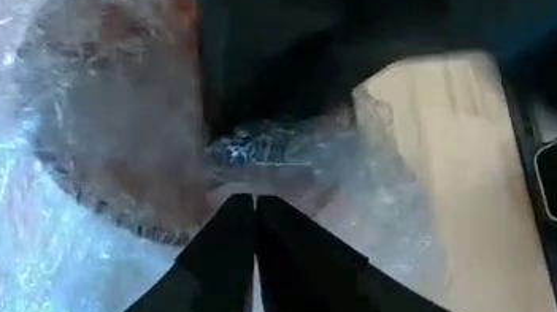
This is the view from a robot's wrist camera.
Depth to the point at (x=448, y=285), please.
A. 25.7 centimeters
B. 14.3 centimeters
A

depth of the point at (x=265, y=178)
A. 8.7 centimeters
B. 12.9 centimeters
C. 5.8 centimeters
B

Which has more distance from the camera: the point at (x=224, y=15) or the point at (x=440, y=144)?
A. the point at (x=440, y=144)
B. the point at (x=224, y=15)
A

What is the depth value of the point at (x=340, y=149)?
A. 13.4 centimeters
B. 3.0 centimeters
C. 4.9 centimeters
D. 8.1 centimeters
A

